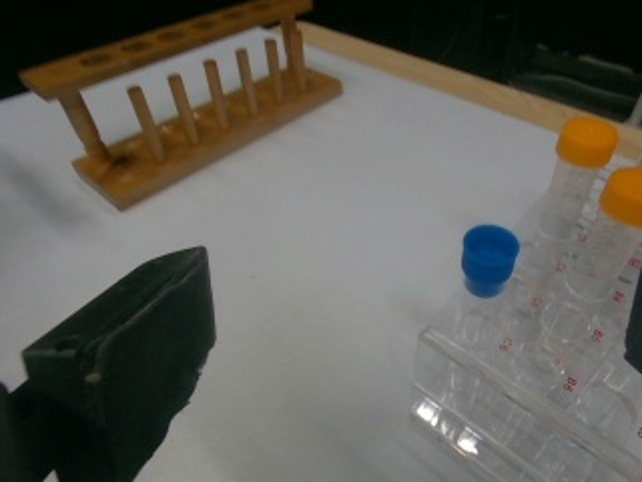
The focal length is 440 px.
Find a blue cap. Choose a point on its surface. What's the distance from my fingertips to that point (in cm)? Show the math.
Where the fingertips would meet: at (408, 266), depth ≈ 11.2 cm
Blue cap: at (492, 246), depth ≈ 12.9 cm
Forward = object depth - fingertip depth = 12.9 - 11.2 = 1.7 cm
Right of the fingertips ≈ 2.6 cm
Down from the fingertips ≈ -0.5 cm
Distance = √(forward² + right² + down²) = √(1.7² + 2.6² + (-0.5)²) = 3.1 cm
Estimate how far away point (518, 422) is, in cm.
15.4
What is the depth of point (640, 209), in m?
0.14
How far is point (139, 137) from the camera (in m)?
0.36
